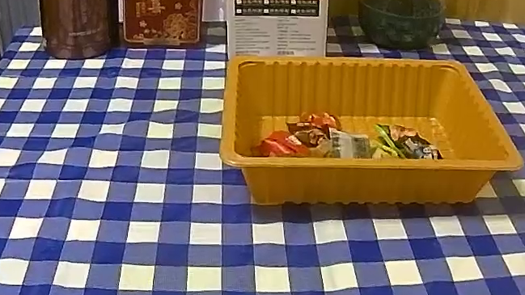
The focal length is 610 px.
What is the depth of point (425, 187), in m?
0.561
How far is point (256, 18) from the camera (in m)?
0.783
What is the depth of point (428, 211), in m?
0.574
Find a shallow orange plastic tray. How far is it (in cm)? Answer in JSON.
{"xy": [437, 100], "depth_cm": 70.6}
